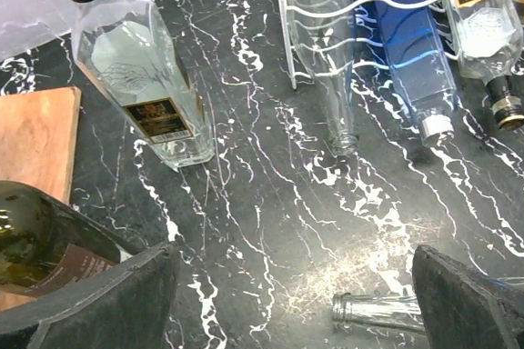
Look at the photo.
Q1. Is the dark green bottle at <16, 244> left or right of the robot hand?
[a] left
[b] right
A1. [a]

Q2. How far across, left or right, is the black-and-gold label at <156, 115> from the jaws?
[a] right 13 cm
[b] left 13 cm
A2. [b]

Q3. Robot self-check: advance 4 cm in gripper direction; still short of the dark green bottle at <16, 244>?
[a] Yes
[b] No
A3. [a]

